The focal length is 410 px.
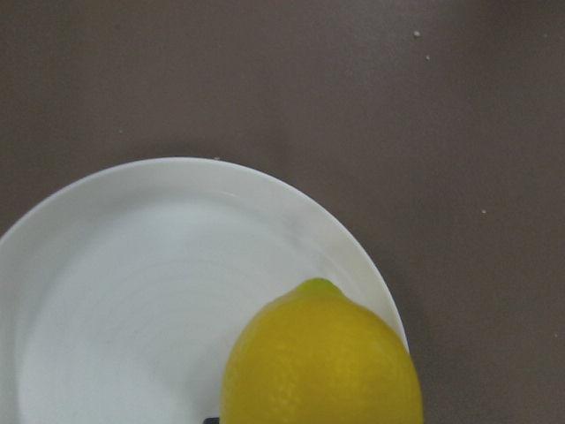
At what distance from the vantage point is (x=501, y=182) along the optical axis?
0.20 meters

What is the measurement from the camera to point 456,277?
193 mm

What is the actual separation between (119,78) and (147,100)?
1.7 cm

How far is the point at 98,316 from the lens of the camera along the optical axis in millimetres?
178

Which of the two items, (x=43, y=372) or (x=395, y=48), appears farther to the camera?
(x=395, y=48)

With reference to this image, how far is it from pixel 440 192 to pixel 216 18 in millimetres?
138

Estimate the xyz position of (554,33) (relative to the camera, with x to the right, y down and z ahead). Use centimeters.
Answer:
(14.1, -9.4, 21.2)

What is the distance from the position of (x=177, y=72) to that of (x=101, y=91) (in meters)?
0.04

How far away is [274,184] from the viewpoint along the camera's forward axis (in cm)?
17.8

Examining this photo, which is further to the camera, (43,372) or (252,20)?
(252,20)

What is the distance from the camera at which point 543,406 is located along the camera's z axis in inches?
7.39

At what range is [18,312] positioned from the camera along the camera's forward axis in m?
0.17

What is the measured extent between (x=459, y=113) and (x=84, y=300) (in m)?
0.20

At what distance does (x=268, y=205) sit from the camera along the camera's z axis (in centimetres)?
18.3

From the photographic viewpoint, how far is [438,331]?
0.19 meters

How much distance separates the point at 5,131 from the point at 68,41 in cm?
5.2

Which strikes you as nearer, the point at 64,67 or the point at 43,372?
the point at 43,372

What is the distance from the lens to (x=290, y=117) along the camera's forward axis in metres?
0.20

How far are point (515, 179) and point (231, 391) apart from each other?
0.16 metres

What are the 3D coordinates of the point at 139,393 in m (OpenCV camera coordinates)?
(-0.061, 0.077, 0.176)

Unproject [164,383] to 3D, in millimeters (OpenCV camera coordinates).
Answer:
(-51, 73, 177)
